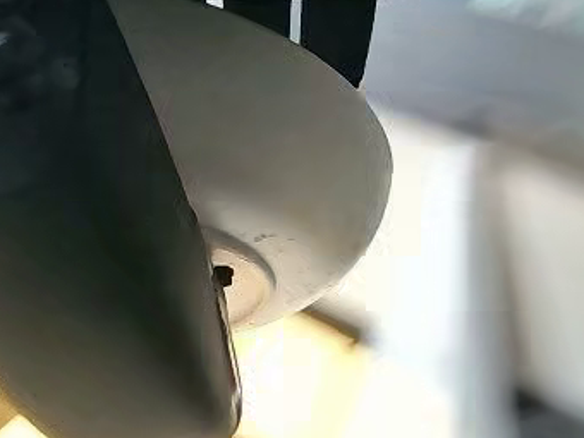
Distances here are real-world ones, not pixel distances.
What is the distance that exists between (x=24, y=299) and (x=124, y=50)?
35 millimetres

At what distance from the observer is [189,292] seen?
7.5cm

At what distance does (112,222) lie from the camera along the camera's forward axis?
0.061m

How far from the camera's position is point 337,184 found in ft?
0.338

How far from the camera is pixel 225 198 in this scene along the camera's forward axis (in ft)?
0.296

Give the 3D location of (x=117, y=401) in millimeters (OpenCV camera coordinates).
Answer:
(-26, 27, 75)

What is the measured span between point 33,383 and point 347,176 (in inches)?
2.65

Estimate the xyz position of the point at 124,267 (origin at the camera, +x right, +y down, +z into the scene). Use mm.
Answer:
(-22, 6, 63)

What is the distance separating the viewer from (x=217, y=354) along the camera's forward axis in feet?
0.277

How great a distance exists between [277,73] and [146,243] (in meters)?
0.042

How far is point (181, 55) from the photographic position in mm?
81

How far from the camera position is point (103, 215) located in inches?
2.35

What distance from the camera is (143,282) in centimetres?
6.6

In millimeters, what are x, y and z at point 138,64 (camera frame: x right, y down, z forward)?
(-24, -24, 76)

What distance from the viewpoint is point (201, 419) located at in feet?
0.279

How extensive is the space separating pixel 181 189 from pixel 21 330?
3.1 cm

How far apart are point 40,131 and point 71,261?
0.018 metres
